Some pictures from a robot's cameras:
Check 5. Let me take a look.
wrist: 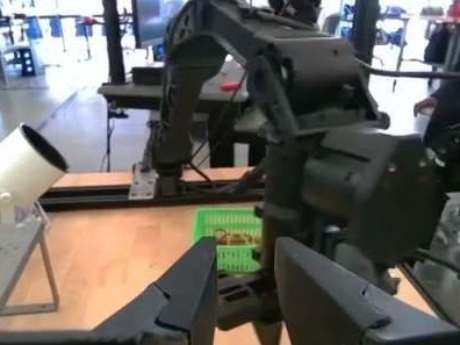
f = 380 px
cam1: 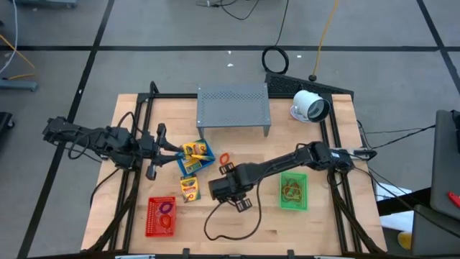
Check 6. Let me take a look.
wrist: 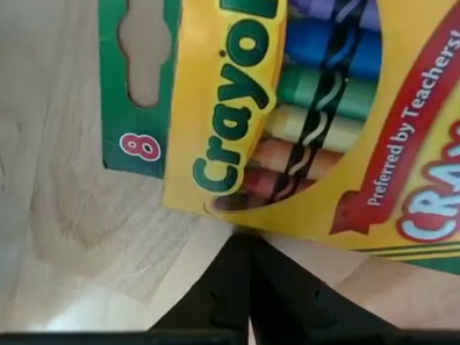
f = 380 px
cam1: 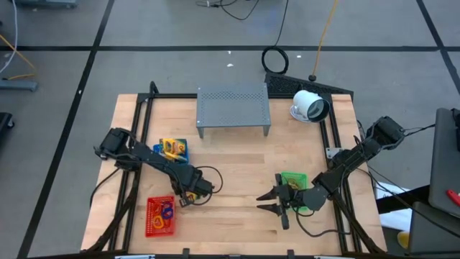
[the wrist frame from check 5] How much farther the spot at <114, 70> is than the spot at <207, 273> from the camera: 1054 mm.
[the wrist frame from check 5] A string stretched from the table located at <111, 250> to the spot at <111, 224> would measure 80 mm.
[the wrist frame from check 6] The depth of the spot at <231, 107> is 68 mm.
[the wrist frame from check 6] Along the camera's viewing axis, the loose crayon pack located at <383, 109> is 65 mm out.
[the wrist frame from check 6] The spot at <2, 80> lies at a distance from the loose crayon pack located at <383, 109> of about 81 mm.
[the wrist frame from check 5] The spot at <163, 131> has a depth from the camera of 659 mm.
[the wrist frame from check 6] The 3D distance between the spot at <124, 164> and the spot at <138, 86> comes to 21 mm.
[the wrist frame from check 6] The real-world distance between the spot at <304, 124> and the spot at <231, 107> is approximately 13 mm.
